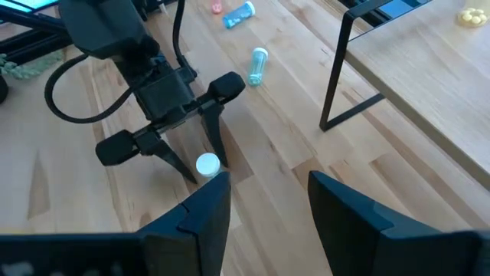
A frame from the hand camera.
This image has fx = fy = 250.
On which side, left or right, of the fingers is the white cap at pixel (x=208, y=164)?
Left
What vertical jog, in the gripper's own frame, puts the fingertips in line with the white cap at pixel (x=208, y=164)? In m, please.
0.070 m down
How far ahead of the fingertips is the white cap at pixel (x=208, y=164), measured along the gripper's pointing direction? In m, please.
0.155 m
